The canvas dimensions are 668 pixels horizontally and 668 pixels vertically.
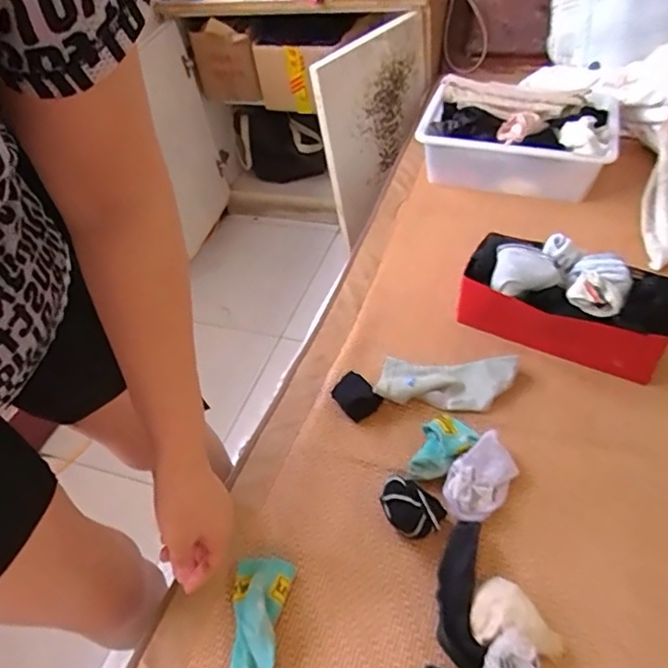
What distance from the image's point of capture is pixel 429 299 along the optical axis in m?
0.885

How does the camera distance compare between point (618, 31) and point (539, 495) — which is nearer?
point (539, 495)

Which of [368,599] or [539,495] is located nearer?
[368,599]

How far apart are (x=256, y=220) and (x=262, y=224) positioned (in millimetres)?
27

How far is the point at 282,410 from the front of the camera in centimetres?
77.5

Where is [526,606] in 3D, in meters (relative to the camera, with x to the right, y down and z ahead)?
(0.192, 0.271, 0.538)

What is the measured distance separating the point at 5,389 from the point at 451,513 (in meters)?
0.474

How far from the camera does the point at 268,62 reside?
56.93 inches

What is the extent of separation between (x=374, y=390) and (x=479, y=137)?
554 millimetres

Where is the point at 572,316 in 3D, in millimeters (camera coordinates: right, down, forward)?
(319, -23, 724)

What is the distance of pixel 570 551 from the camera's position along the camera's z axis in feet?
1.960

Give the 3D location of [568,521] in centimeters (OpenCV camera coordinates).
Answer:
(26.9, 21.5, 62.1)

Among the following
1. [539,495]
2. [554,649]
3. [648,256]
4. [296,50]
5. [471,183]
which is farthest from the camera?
[296,50]

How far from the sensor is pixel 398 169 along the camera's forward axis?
3.765ft

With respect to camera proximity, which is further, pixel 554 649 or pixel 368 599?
pixel 368 599

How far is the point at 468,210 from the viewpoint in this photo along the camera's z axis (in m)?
1.034

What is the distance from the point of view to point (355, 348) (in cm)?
82.9

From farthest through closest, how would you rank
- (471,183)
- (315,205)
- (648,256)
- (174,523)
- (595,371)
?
(315,205) > (471,183) > (648,256) > (595,371) > (174,523)

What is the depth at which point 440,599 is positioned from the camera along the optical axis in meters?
0.567

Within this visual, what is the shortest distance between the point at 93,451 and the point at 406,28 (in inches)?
48.05

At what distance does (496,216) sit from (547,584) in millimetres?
673

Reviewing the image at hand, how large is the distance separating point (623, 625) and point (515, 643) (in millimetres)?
123

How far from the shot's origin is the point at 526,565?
23.17 inches
